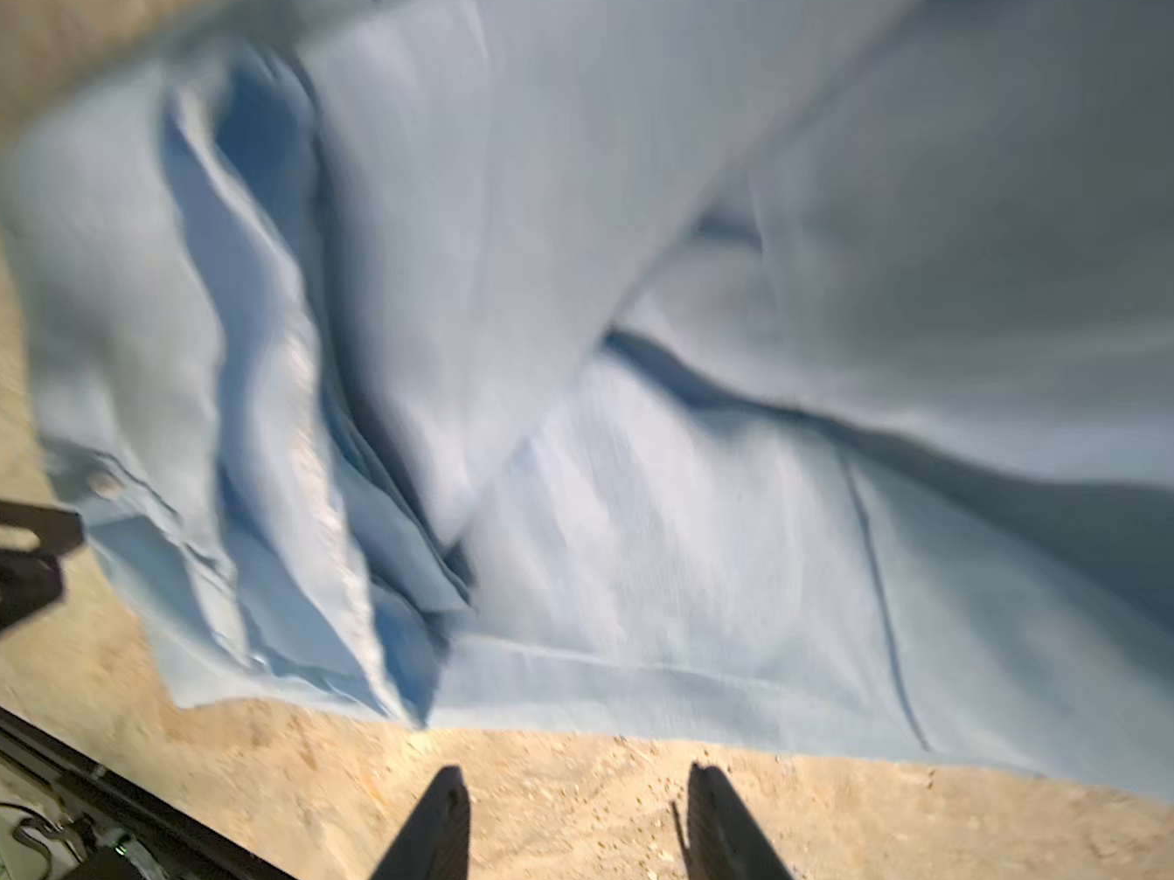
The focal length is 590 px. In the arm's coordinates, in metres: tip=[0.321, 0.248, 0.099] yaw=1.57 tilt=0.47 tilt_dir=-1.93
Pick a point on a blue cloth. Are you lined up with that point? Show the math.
Blue cloth: pixel (752, 348)
Going straight down, the gripper lands at: (691, 569)
Offset right in the image ≈ 0.011 m
Offset up in the image ≈ 0.057 m
Image right, in the arm's axes = (cos(yaw), sin(yaw)) = (cos(1.57), sin(1.57)) = (0.001, 1.000)
Image up, in the arm's axes = (-sin(yaw), cos(yaw)) = (-1.000, 0.001)
Move = offset right · image right + offset up · image up = 0.011 · (0.001, 1.000) + 0.057 · (-1.000, 0.001) = (-0.057, 0.011) m
New position = tip + move = (0.321, 0.248) + (-0.057, 0.011) = (0.264, 0.259) m
Length of the move = √((-0.057)² + 0.011²) = 0.058 m
Lined up (within 0.02 m)? 0.058 ≥ 0.02, so no
